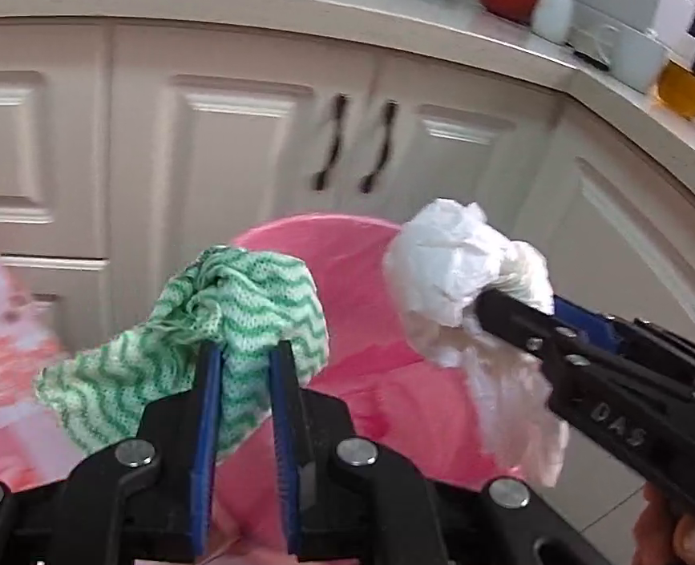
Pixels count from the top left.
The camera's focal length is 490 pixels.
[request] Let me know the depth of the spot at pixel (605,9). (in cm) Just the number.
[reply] 74.0
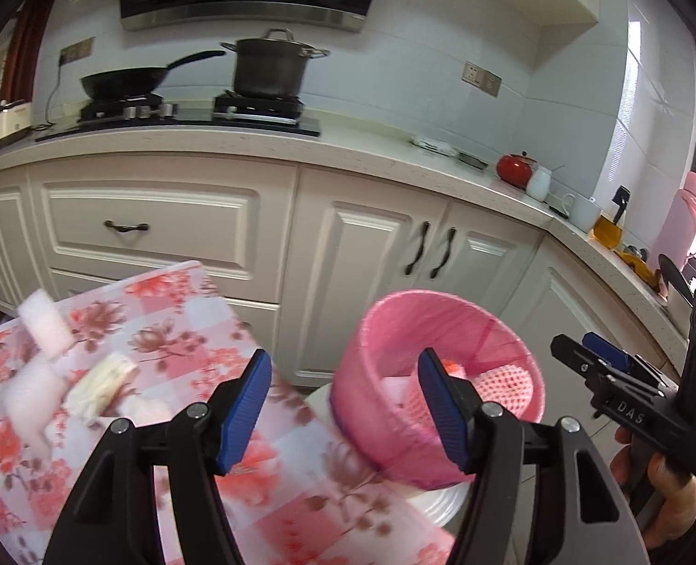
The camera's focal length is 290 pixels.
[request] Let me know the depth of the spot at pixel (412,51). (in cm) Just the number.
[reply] 76.1
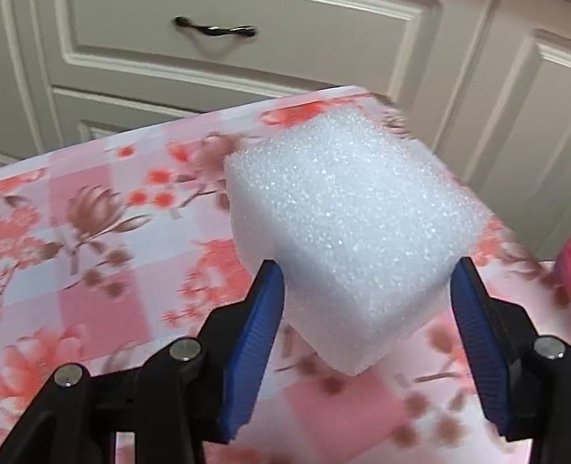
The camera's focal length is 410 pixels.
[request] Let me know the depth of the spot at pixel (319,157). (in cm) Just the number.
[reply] 11.4
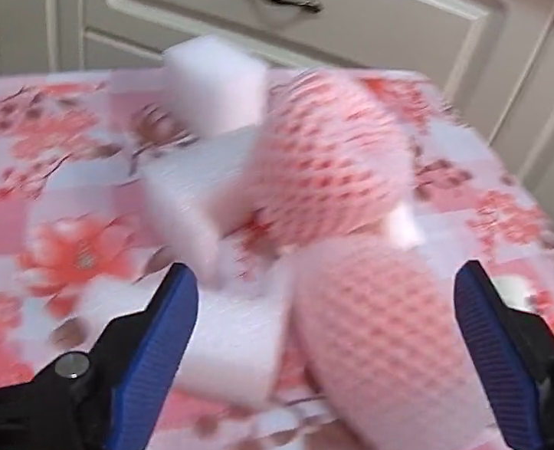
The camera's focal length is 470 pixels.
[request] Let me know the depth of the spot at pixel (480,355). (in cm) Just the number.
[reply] 9.9
